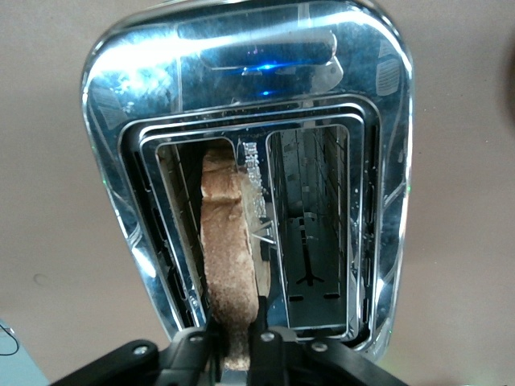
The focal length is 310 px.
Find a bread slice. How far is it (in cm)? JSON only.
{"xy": [233, 261], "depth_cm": 12.7}
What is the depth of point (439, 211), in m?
0.363
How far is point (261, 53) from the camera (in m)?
0.123
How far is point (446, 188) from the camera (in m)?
0.349
